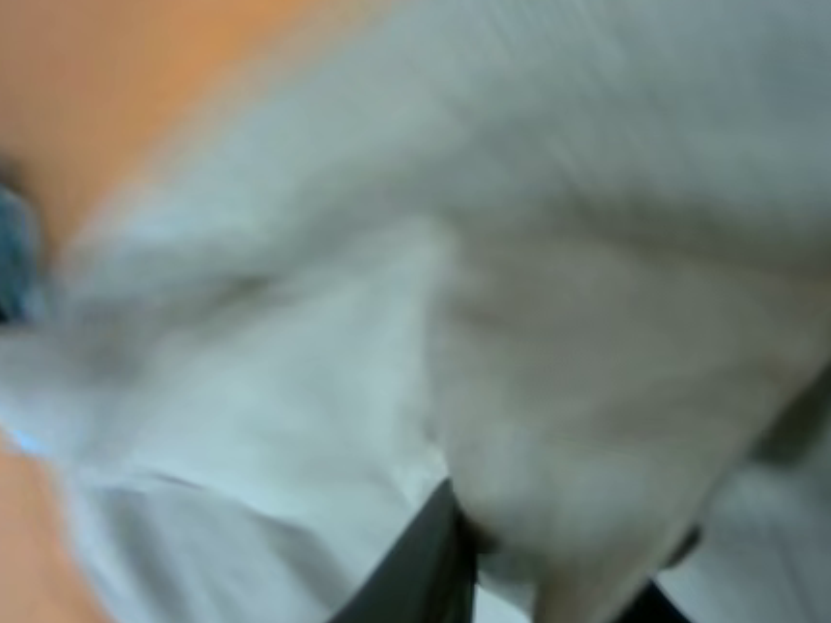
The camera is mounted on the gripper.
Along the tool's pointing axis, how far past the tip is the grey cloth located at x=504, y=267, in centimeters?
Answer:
Estimated 6.5 cm.
